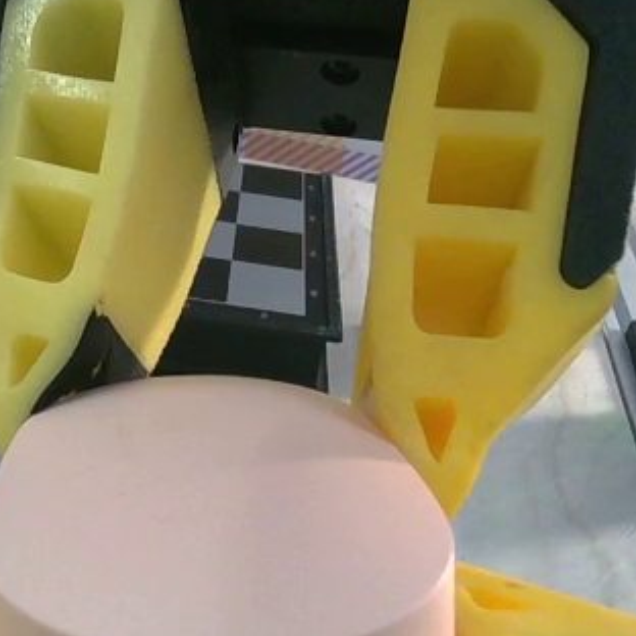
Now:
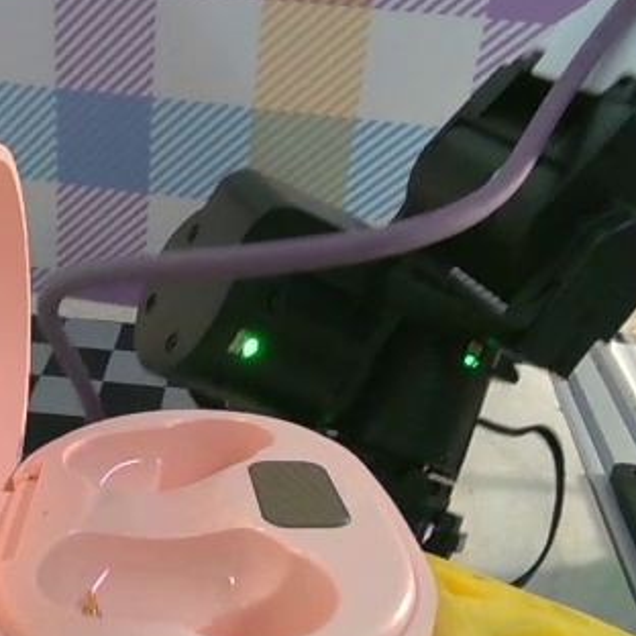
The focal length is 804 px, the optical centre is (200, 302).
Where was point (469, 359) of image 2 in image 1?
hidden
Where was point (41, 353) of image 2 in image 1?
hidden
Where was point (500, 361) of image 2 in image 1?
hidden
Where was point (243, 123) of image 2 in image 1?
out of view
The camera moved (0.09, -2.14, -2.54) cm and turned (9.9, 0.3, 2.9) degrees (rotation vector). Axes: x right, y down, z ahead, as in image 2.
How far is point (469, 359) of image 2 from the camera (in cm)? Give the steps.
Match in image 1: hidden, so can't triangulate
Depth ≈ 26.6 cm
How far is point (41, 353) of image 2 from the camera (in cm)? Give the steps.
Match in image 1: hidden, so can't triangulate
Depth ≈ 53.0 cm
